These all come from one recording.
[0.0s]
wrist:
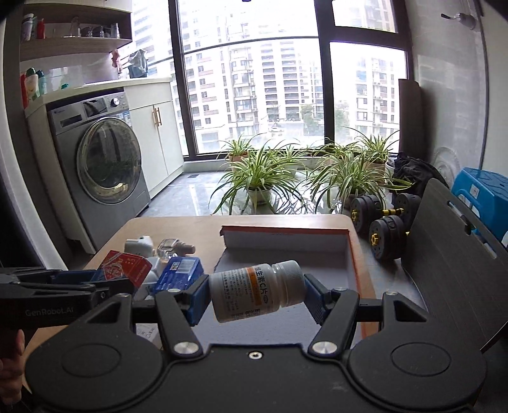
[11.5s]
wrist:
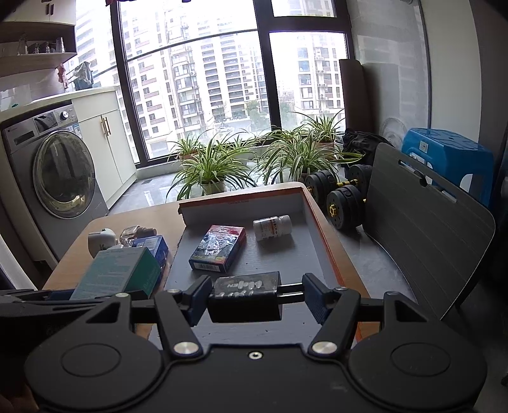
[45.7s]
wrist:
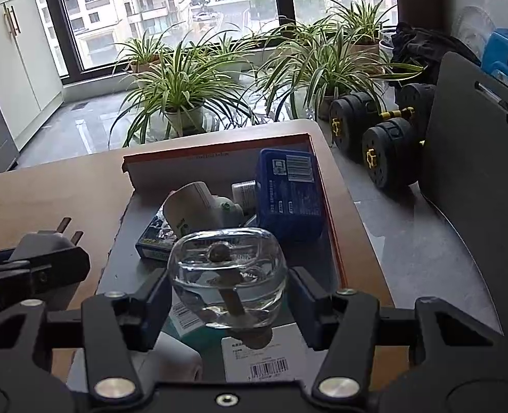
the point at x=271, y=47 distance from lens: 1848 millimeters.
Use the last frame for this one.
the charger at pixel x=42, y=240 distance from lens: 175 millimeters.
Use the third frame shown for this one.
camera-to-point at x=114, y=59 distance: 1964 millimeters.
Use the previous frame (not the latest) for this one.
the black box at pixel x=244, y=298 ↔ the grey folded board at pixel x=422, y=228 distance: 697 millimeters.
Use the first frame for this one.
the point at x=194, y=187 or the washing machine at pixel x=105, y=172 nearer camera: The washing machine at pixel x=105, y=172.
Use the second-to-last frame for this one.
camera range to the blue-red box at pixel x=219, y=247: 346 millimeters.
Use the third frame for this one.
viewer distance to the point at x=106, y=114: 1753 millimeters.
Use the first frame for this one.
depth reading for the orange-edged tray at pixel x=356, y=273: 303 millimeters.
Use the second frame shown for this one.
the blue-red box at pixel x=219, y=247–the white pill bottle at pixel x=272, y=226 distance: 88 millimeters.
